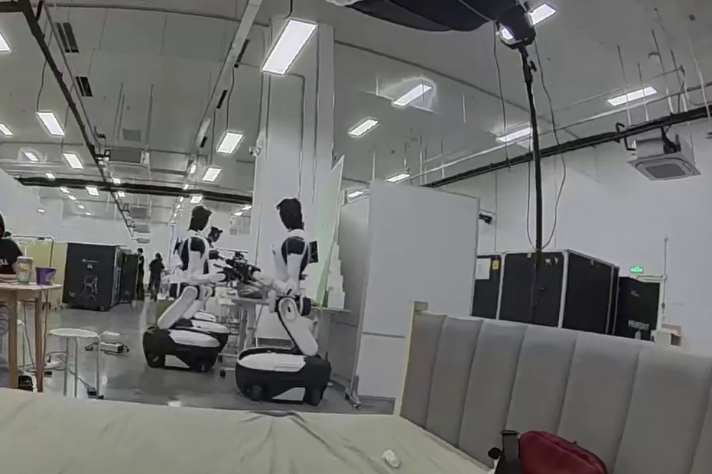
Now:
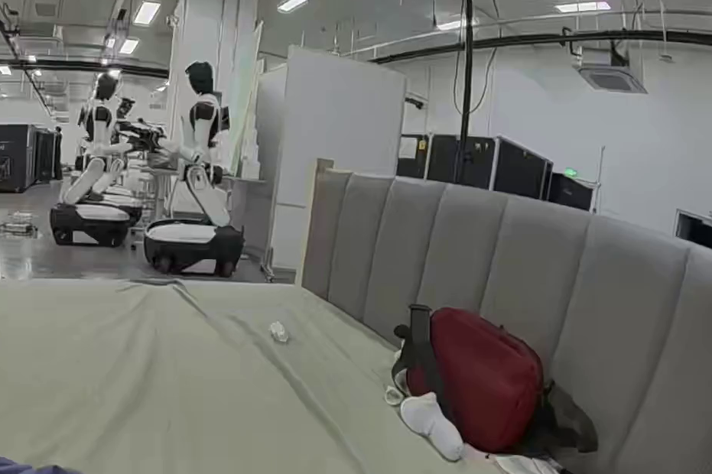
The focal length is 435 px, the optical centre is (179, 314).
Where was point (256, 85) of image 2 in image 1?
[338, 215]
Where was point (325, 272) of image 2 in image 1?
[422, 404]
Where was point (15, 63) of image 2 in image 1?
[102, 185]
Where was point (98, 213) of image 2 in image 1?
[190, 339]
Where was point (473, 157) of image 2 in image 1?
[543, 272]
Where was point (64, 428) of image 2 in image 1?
out of view
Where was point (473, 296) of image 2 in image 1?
[551, 418]
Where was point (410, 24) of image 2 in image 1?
[474, 141]
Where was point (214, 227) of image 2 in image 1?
[303, 356]
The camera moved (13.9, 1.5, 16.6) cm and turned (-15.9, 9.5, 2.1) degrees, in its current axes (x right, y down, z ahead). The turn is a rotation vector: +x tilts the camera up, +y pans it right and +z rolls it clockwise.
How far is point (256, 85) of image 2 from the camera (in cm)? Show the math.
Match in image 1: (338, 215)
Lens distortion: too large to triangulate
Estimated depth ≈ 337.2 cm
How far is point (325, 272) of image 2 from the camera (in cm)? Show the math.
Match in image 1: (422, 404)
Lens distortion: too large to triangulate
Estimated depth ≈ 111.4 cm
